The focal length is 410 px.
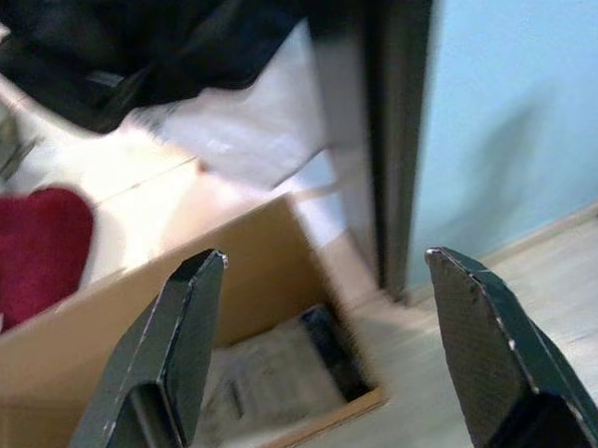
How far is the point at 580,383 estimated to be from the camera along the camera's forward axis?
0.066 m

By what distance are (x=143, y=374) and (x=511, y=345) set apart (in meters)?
0.063

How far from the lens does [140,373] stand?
67 millimetres

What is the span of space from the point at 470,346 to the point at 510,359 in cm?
1.6

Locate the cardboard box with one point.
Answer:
(124, 321)

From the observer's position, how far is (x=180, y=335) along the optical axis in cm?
7.5

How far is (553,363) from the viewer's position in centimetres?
6.9

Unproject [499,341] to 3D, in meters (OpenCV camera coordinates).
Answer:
(0.037, 0.022, 0.075)

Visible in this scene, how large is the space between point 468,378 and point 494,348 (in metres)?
0.016

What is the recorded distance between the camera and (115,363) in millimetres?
70

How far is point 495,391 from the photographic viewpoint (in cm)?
7.6

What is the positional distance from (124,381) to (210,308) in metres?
0.030

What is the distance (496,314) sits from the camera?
0.251 feet

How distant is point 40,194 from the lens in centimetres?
85.5

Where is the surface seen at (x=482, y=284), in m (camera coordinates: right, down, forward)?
(0.037, 0.012, 0.083)
